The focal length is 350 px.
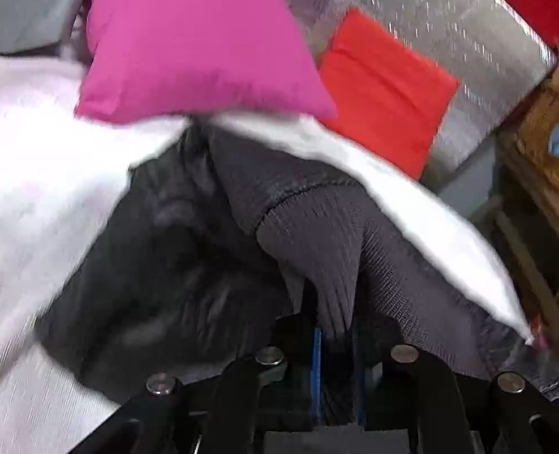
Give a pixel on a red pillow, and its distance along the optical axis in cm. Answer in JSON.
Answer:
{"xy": [386, 87], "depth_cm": 91.0}

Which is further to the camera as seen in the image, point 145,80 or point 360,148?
point 360,148

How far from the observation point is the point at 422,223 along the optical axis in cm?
74.6

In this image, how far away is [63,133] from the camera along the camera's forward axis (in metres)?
0.354

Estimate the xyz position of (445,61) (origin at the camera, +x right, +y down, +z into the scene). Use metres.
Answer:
(0.526, -0.533, 0.941)

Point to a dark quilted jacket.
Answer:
[171,262]

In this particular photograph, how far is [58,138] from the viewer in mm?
344

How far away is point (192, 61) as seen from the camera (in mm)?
456

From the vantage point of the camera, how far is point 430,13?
847mm

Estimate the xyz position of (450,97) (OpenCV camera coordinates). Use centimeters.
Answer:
(53.3, -40.9, 95.1)

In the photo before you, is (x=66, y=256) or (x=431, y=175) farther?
(x=431, y=175)

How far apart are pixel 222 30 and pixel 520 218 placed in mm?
1170

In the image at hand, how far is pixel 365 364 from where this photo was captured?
0.080 meters

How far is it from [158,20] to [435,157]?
41.78 inches

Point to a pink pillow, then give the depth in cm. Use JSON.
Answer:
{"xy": [193, 35], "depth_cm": 45.7}

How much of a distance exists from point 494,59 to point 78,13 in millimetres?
1158

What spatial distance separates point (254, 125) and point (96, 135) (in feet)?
0.957

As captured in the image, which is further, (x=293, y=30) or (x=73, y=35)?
(x=293, y=30)

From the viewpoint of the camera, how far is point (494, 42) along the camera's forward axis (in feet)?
2.779

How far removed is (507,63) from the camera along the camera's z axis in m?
0.879
